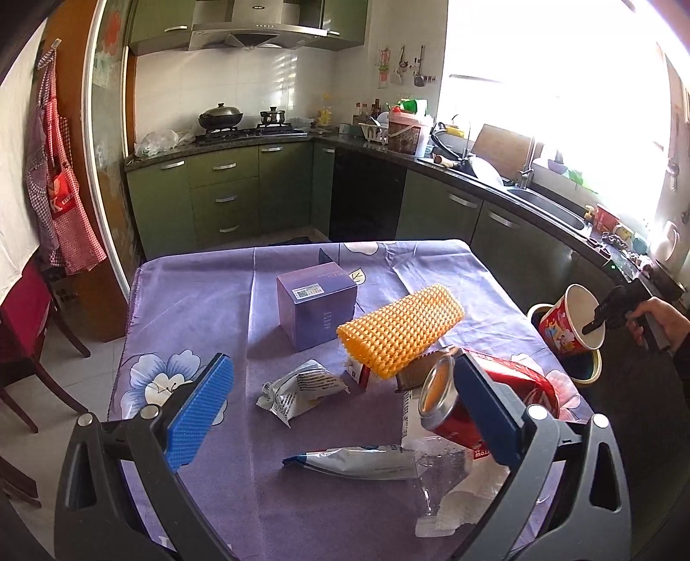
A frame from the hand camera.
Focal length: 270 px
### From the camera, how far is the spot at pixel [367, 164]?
Somewhere near 1.30 metres.

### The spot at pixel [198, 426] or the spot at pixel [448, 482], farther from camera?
The farther one is the spot at pixel [448, 482].

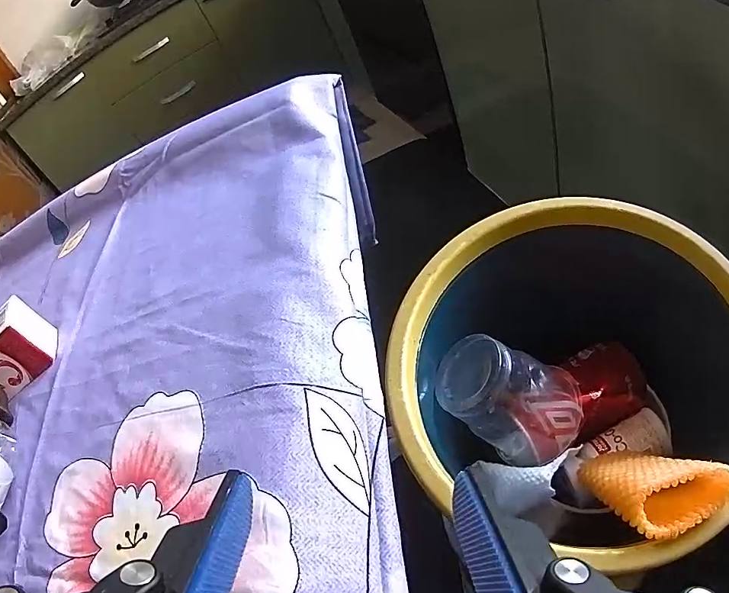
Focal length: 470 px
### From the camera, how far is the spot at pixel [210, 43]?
Somewhere near 1.52 metres.

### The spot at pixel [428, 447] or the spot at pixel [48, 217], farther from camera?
The farther one is the spot at pixel [48, 217].

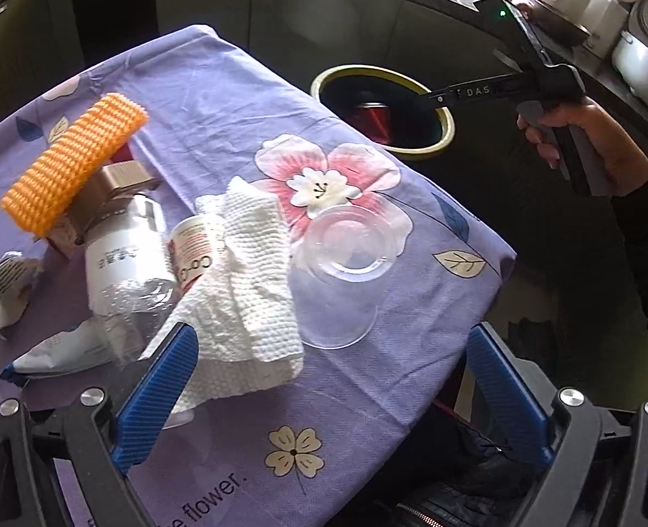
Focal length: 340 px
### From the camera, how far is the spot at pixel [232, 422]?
Somewhere near 0.20 metres.

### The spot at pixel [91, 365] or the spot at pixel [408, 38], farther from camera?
The farther one is the spot at pixel [408, 38].

